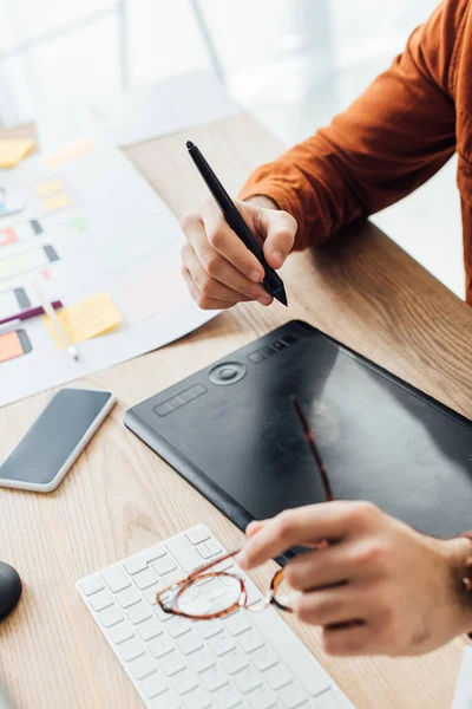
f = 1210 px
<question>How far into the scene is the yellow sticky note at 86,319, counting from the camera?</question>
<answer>That's 104.7 centimetres.</answer>
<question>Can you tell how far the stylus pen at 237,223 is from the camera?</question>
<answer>Somewhere near 94.9 centimetres.</answer>
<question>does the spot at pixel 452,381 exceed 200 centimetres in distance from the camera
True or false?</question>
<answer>False.</answer>
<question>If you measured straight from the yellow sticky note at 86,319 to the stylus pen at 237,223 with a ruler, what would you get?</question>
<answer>roughly 17.9 centimetres</answer>
